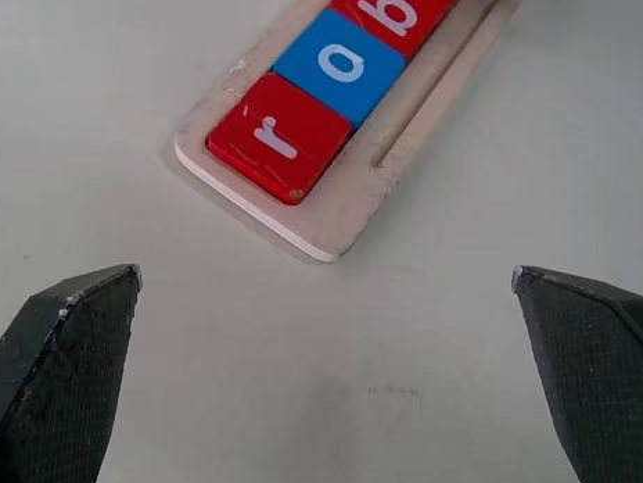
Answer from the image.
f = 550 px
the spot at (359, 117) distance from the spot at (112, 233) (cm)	7.9
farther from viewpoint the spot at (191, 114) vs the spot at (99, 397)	spot at (191, 114)
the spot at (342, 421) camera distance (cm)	13.8
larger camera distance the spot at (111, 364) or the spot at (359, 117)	spot at (359, 117)
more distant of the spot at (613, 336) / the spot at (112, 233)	spot at (112, 233)
